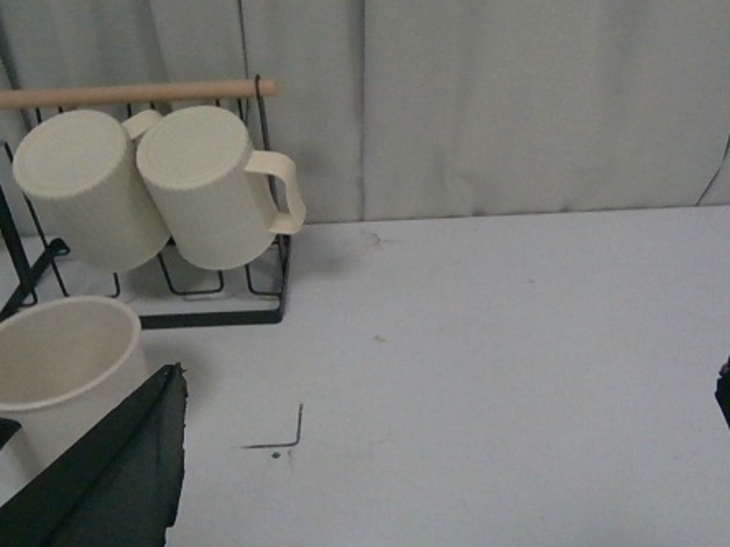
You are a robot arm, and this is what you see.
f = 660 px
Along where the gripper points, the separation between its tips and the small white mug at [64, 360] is 9.3 inches.
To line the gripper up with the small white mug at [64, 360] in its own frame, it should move 8.1 inches left and 8.4 inches down.
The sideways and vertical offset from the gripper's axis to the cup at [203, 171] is 4.7 inches left and 4.4 inches down.
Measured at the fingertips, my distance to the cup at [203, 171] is 13.5 inches.
